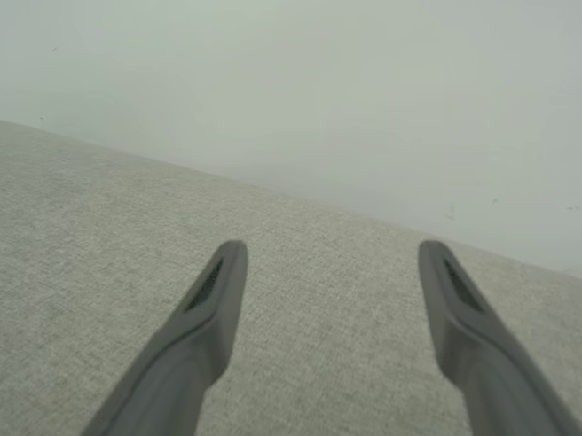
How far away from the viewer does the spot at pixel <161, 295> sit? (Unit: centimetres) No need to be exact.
20 cm
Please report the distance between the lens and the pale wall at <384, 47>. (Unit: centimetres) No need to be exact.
42 cm
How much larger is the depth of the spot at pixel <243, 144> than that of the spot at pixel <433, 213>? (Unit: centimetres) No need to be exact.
10 cm
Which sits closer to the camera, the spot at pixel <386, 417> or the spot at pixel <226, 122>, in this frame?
the spot at pixel <386, 417>
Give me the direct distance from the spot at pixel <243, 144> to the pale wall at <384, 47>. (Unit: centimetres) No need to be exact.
22 cm
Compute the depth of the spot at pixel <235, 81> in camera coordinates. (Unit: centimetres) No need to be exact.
53 cm
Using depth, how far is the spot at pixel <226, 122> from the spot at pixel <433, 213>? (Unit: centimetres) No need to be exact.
28 cm
